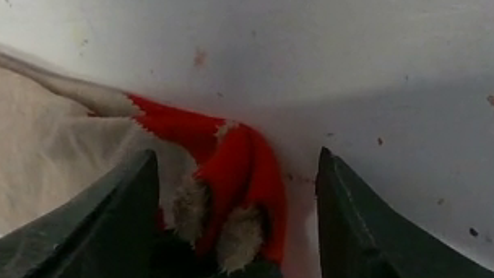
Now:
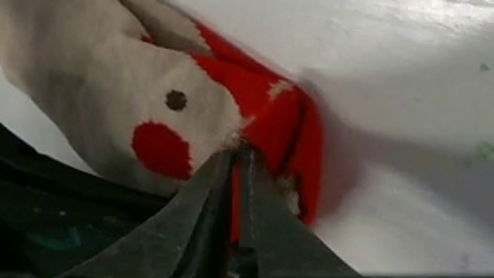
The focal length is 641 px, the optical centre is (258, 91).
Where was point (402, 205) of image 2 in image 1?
hidden
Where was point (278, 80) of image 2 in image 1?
moved
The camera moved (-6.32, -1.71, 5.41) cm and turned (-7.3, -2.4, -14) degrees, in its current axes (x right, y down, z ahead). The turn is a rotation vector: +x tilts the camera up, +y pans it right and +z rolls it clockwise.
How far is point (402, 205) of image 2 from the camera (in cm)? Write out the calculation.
Same point in image 1: hidden, so can't triangulate
Depth by eye: about 15.3 cm
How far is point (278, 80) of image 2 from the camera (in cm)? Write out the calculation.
Same point in image 1: it moved, so can't triangulate
Depth by eye: about 16.5 cm
